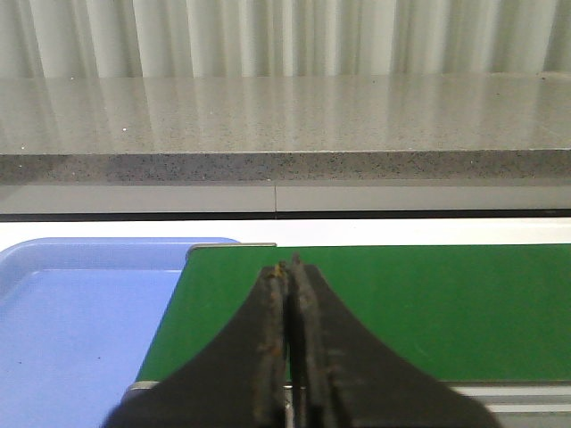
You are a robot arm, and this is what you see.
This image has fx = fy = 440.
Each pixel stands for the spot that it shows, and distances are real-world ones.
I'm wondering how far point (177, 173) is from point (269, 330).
~500 mm.

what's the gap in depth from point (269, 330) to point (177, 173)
~478 mm.

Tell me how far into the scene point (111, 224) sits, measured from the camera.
~584 mm.

